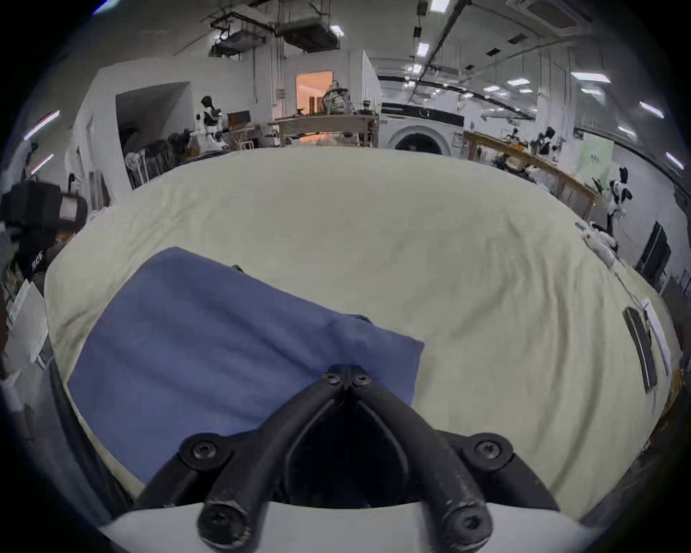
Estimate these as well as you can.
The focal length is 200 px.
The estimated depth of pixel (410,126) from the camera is 42.4 inches.
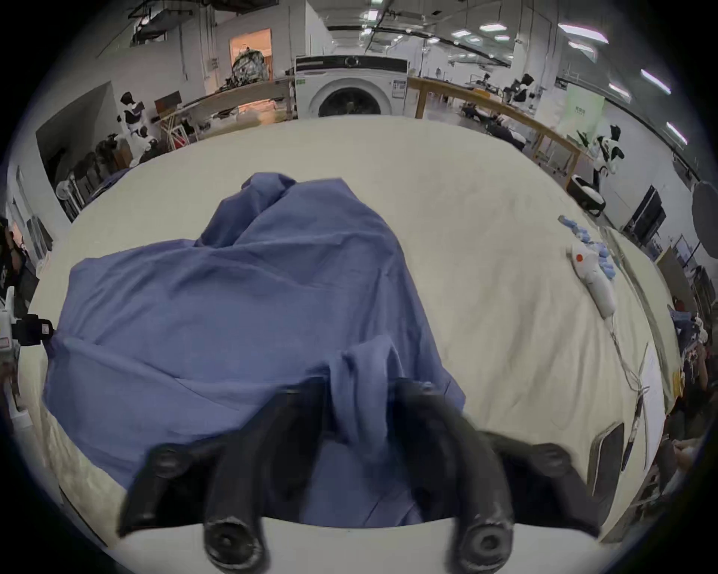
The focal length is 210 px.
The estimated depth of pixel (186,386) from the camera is 3.8 inches.
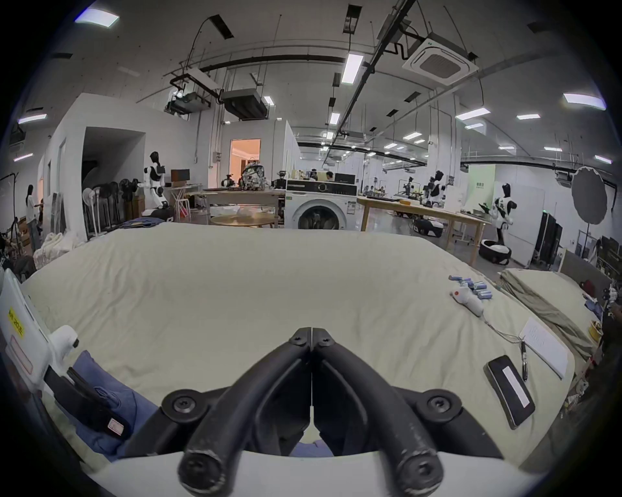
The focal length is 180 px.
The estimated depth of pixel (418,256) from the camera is 28.7 inches.
